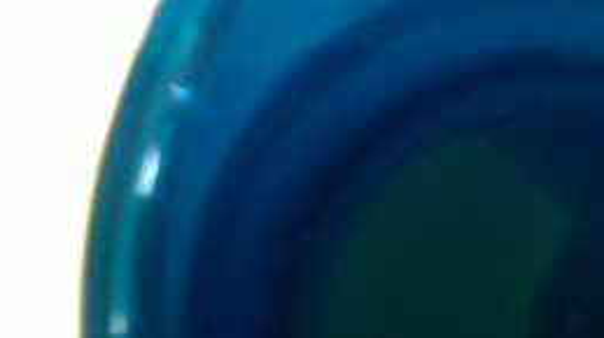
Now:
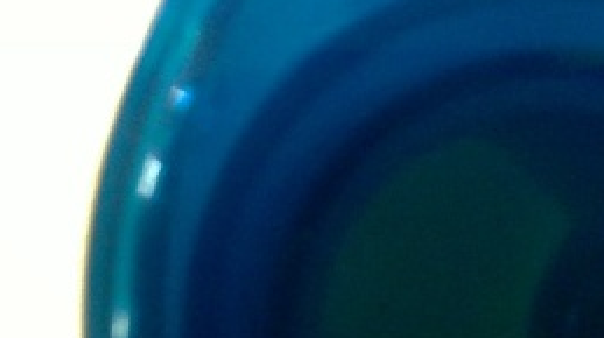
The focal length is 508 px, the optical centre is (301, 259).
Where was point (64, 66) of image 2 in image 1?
[102, 26]
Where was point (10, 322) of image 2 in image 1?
[54, 266]
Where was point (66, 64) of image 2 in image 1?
[104, 24]
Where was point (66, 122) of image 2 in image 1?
[105, 79]
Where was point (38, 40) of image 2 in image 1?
[77, 2]
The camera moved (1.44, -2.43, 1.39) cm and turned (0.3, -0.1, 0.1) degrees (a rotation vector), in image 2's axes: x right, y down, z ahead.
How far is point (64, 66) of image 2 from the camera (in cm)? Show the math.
In image 1: (102, 26)
Lens distortion: small
Without the rotation = (102, 26) rotated by (-0.3, 0.1, -0.1) degrees = (103, 30)
Shift in x = 103 - 64 = 39 px
Pixels from centre = 103 - 301 = -198 px
Depth = (focal length * move right - pixels from centre * move ahead) / shift = (508 * 1.44 - (-198) * 1.39) / 39 = (731.52 - (-275.22)) / 39 = 1006.74 / 39 = 25.8 cm
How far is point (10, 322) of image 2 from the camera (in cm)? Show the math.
In image 1: (54, 266)
Lens distortion: small
Without the rotation = (54, 266) rotated by (-0.3, 0.1, -0.1) degrees = (55, 269)
Shift in y = 269 - 322 = -53 px
Pixels from centre = 269 - 259 = 10 px
Depth = (focal length * move down - pixels from centre * move ahead) / shift = (508 * (-2.43) - 10 * 1.39) / (-53) = (-1234.44 - 13.9) / (-53) = -1248.34 / (-53) = 23.6 cm
